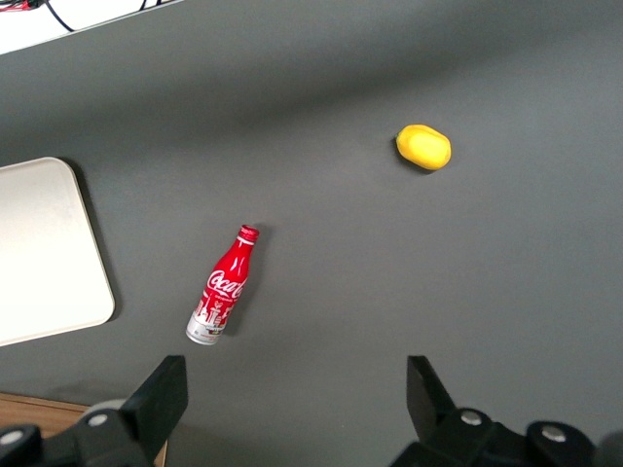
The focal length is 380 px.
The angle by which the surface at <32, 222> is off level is 0°.
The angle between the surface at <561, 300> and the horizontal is 0°.
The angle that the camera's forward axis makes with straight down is 8°.
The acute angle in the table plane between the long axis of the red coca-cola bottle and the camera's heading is 26°.
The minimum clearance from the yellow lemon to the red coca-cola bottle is 9.2 in.
